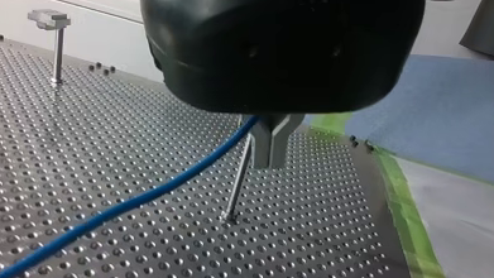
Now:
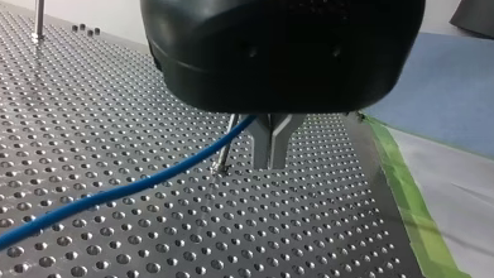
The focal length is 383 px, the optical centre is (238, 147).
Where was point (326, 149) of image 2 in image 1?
[333, 188]
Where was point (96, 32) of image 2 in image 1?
[112, 70]
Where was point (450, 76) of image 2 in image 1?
[460, 100]
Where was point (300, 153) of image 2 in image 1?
[307, 194]
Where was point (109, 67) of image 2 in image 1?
[124, 110]
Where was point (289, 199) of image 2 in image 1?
[296, 247]
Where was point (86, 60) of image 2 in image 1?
[102, 103]
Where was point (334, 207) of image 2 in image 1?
[340, 255]
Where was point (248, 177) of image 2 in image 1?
[255, 225]
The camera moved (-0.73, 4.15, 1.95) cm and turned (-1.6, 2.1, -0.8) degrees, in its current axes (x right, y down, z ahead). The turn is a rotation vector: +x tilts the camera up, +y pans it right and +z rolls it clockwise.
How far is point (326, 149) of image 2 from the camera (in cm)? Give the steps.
Same point in image 1: (333, 188)
Lens distortion: small
Corrected for the turn = (333, 188) rotated by (1.6, -2.1, 0.8) degrees = (317, 178)
Disparity in y = 178 - 149 = 29 px
Pixels from centre = 178 - 147 = 31 px
Depth = (focal length * move down - pixels from centre * move ahead) / disparity = (383 * 4.15 - 31 * 1.95) / 29 = (1589.45 - 60.45) / 29 = 1529 / 29 = 52.7 cm
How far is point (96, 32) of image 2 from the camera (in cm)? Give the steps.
Same point in image 1: (112, 70)
Lens distortion: small
Corrected for the turn = (112, 70) rotated by (1.6, -2.1, 0.8) degrees = (97, 56)
Disparity in y = 56 - 32 = 24 px
Pixels from centre = 56 - 147 = -91 px
Depth = (focal length * move down - pixels from centre * move ahead) / disparity = (383 * 4.15 - (-91) * 1.95) / 24 = (1589.45 - (-177.45)) / 24 = 1766.9 / 24 = 73.6 cm
